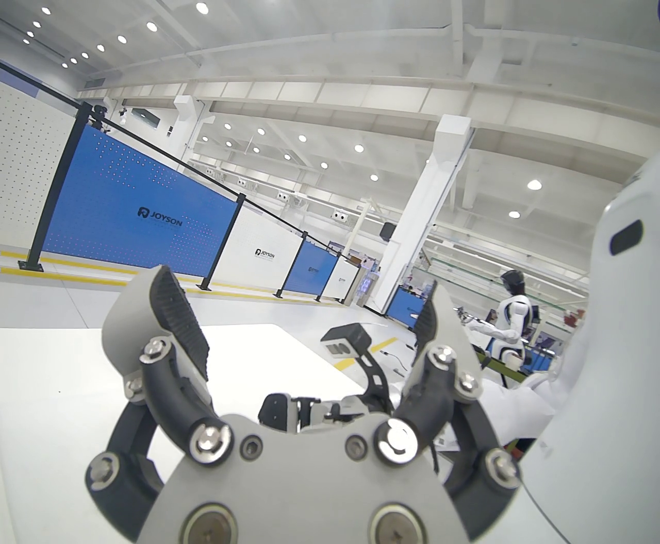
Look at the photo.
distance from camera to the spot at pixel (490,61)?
Roughly 4.25m
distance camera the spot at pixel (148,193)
Roughly 1.95m
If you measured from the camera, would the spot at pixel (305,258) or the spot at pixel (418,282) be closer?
The spot at pixel (305,258)
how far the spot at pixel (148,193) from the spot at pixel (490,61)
Roughly 6.18m
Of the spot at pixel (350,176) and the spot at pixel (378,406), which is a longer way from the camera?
The spot at pixel (350,176)
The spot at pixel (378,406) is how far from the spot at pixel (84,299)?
Roughly 1.96m
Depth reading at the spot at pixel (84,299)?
Roughly 1.51m
